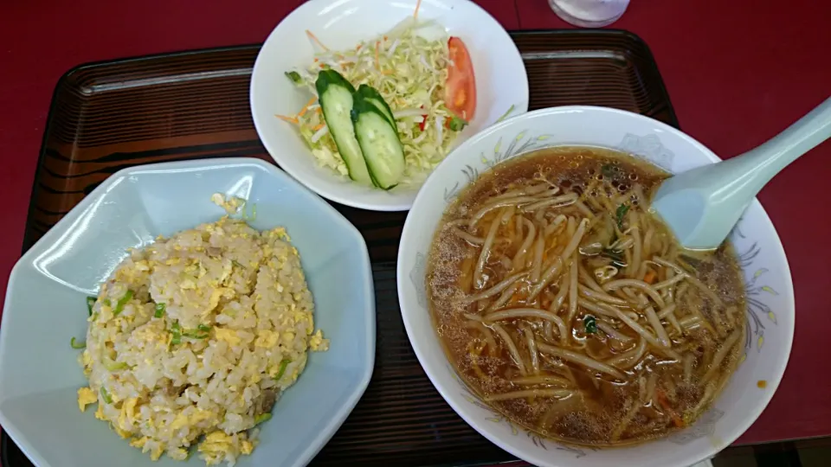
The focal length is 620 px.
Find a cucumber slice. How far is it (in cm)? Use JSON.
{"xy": [342, 121], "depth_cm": 34.8}
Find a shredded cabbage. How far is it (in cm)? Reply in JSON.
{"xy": [401, 90], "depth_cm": 38.5}
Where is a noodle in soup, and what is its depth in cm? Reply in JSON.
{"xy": [582, 300], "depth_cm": 28.1}
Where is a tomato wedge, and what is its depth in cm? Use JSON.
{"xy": [460, 81], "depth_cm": 38.8}
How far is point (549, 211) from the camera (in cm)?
29.9
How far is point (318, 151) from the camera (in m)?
0.360
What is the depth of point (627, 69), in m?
0.401
